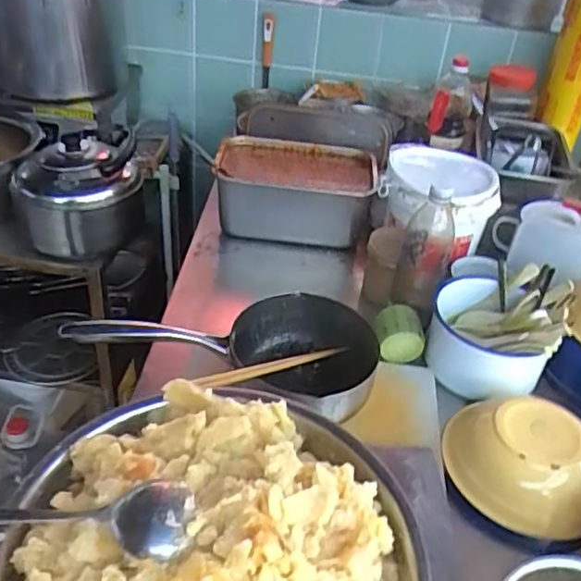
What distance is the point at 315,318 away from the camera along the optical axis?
83.9 cm

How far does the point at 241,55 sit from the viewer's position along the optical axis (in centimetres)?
122.4

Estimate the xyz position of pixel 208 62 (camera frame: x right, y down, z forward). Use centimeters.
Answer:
(-15.9, -44.3, 122.9)

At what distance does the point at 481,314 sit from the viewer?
0.897 metres

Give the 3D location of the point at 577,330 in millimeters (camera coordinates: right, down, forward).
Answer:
(372, 52, 827)

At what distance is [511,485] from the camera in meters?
0.700

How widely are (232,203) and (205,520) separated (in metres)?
0.635

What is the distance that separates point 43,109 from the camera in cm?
124.8

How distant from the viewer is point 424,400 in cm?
78.8

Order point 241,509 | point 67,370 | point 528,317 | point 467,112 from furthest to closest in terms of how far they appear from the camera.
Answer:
1. point 67,370
2. point 467,112
3. point 528,317
4. point 241,509

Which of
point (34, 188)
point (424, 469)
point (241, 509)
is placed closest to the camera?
point (241, 509)

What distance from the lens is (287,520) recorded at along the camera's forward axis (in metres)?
0.476

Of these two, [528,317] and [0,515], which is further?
[528,317]

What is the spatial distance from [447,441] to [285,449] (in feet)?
0.990

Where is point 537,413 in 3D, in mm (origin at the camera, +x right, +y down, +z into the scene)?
(282, 140, 729)

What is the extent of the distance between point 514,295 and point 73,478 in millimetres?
617

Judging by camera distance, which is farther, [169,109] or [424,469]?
[169,109]

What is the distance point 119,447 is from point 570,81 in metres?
1.103

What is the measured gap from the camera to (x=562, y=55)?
1.204 metres

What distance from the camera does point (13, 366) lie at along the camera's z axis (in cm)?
133.6

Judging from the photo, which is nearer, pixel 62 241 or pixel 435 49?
pixel 62 241

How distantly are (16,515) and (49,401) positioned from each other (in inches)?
38.62

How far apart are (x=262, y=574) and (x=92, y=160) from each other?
79.7 centimetres
